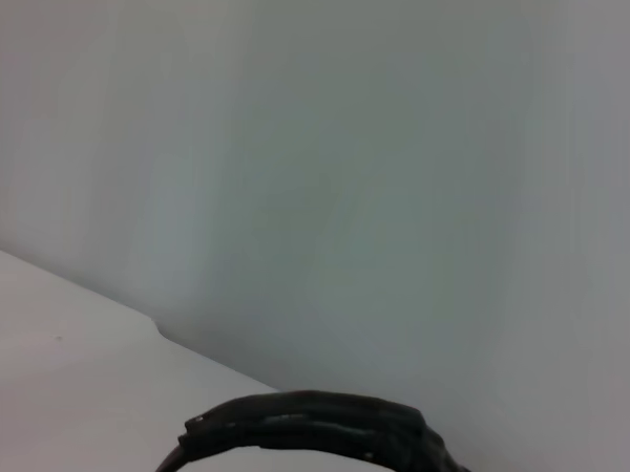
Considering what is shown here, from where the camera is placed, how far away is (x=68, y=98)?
69.9 cm

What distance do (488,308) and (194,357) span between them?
0.257 metres

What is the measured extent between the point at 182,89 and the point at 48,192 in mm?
236

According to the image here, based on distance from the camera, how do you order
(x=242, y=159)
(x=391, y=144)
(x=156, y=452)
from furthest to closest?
1. (x=242, y=159)
2. (x=391, y=144)
3. (x=156, y=452)

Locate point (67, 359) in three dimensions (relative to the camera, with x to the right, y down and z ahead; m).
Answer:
(-0.200, 0.100, 0.522)

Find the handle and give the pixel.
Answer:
[319,431]

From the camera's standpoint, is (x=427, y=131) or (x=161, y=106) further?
(x=161, y=106)

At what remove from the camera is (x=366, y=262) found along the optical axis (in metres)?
0.505

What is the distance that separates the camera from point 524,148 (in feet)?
1.409

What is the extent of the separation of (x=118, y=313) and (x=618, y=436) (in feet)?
1.476

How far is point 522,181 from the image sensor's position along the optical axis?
0.432 metres

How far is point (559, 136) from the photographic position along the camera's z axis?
41.6 centimetres

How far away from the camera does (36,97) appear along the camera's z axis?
732mm

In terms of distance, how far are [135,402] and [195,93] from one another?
28.3cm

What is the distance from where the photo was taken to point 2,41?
759 mm

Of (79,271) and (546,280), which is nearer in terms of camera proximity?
(546,280)

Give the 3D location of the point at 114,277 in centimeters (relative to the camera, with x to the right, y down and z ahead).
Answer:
(-21.1, 4.4, 67.8)

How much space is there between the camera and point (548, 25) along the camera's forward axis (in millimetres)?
415
